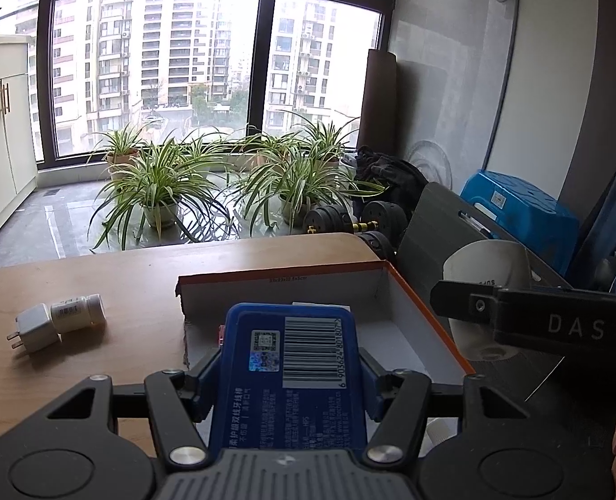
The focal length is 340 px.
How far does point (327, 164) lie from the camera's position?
1.664m

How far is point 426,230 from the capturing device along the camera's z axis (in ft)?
2.926

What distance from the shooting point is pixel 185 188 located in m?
1.113

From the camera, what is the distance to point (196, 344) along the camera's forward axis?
11.54 inches

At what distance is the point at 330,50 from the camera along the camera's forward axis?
1.676m

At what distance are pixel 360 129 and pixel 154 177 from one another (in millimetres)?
1097

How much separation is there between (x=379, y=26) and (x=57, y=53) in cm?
182.3

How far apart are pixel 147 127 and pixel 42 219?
75.4 centimetres

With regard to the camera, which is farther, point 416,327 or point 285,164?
point 285,164

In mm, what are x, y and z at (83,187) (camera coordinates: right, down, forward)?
(-1194, -368, 1483)

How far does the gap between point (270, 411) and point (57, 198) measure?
179.2 centimetres

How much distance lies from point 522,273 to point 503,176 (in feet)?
2.773

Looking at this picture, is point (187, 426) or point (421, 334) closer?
point (187, 426)

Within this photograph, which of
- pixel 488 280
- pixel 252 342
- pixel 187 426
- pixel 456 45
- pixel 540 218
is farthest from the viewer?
pixel 456 45

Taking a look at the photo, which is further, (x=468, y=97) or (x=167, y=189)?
(x=468, y=97)

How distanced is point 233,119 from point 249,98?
0.158 m

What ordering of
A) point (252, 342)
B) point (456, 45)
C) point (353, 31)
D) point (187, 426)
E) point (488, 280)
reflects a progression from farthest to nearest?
1. point (353, 31)
2. point (456, 45)
3. point (488, 280)
4. point (252, 342)
5. point (187, 426)

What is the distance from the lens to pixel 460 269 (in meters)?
0.170

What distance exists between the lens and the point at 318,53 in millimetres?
1669

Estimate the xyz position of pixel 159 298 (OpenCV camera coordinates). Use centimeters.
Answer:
(-16.4, 5.2, 34.3)

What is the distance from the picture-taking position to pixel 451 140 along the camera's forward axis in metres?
1.354

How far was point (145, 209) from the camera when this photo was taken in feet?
3.655

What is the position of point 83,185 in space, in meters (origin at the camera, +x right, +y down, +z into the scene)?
(-1.205, -0.378, 1.495)
